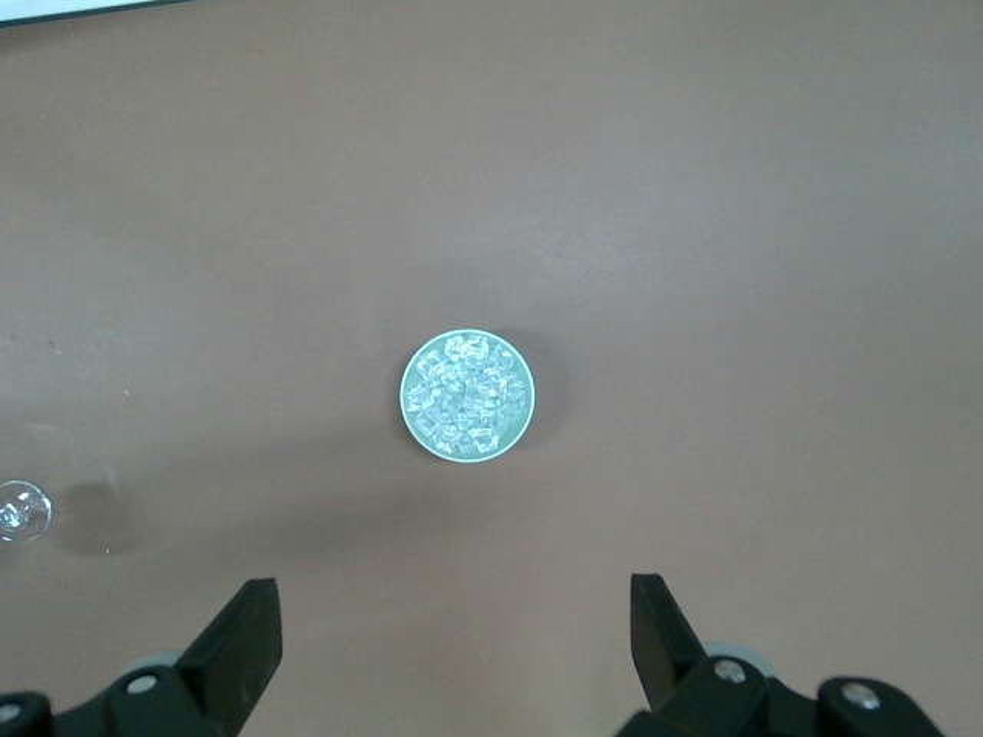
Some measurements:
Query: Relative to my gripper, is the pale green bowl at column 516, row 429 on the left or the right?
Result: right
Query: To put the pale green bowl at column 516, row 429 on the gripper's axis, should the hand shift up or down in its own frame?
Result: down
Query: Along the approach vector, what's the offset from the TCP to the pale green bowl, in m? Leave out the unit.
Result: 0.435
